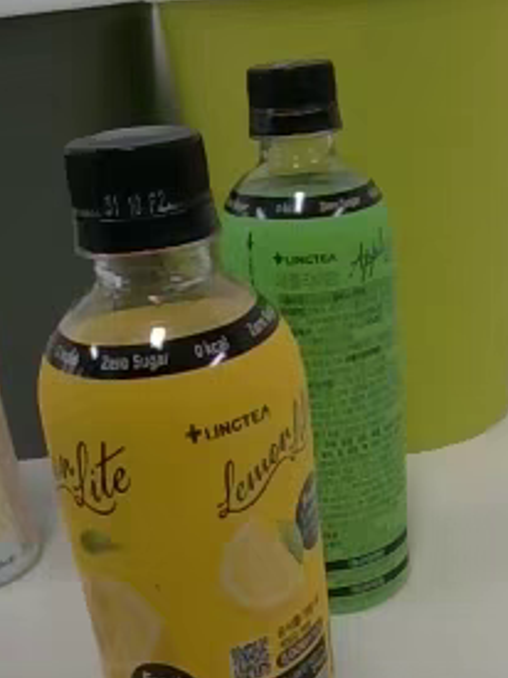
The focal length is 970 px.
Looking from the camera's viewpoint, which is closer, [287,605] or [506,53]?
[287,605]

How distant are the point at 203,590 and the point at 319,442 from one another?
14.2 centimetres

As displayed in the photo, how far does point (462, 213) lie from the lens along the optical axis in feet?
1.539

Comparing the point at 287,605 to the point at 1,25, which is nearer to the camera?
the point at 287,605

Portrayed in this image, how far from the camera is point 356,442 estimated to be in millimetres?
360

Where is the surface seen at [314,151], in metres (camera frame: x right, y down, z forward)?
(0.021, -0.062, 0.343)

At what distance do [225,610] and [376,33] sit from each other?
0.922ft

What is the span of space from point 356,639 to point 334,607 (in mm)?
19

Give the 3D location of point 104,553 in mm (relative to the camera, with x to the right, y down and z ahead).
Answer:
(-34, 50, 222)

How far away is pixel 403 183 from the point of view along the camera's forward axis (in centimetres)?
45.3

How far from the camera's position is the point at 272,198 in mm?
339

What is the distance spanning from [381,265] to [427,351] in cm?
15.4

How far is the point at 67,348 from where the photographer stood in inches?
8.56

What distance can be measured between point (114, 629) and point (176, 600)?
0.074ft

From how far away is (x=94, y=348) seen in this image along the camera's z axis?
0.213 metres

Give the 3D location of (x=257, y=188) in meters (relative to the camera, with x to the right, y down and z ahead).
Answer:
(0.002, -0.050, 0.345)

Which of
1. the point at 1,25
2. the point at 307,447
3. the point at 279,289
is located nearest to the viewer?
the point at 307,447

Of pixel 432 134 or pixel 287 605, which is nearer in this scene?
pixel 287 605

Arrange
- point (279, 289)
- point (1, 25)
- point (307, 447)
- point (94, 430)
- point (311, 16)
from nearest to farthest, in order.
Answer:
point (94, 430), point (307, 447), point (279, 289), point (311, 16), point (1, 25)

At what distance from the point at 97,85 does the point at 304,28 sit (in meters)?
0.128

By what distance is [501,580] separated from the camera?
39.3 centimetres

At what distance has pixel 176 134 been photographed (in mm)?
218

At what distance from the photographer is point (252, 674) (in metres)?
0.231
